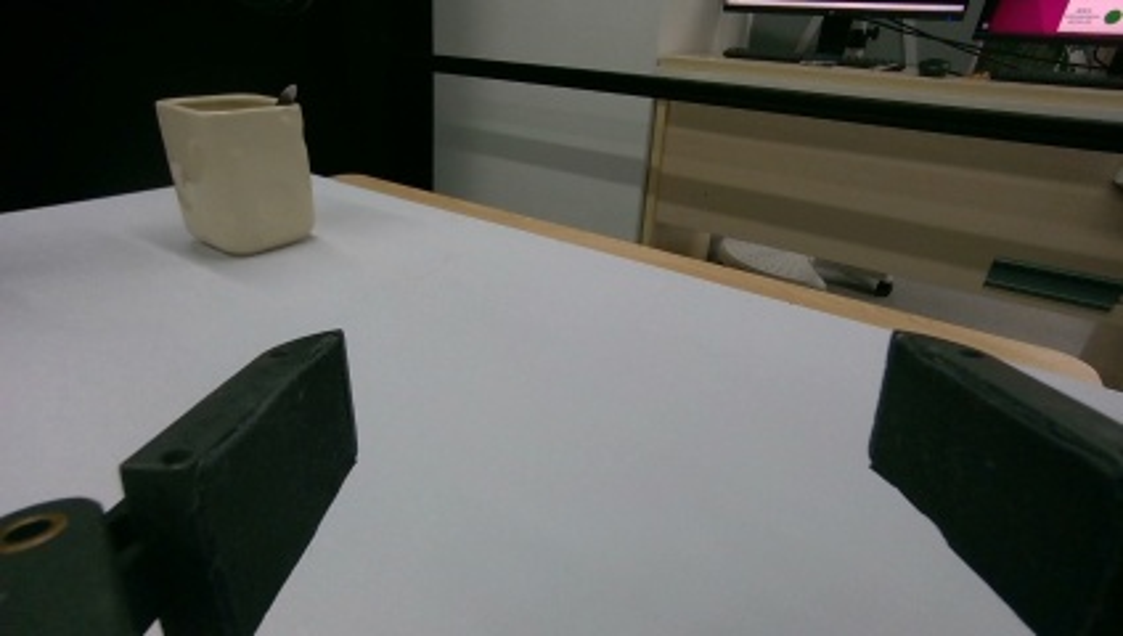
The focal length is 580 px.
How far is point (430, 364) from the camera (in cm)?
31.7
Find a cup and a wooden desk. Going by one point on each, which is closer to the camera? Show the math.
Cup: pixel (237, 168), depth: about 41.1 cm
Wooden desk: pixel (901, 147), depth: about 119.9 cm
Comparison: 41.1 < 119.9
Answer: cup
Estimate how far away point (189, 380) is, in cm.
29.0
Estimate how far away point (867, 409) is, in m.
0.30
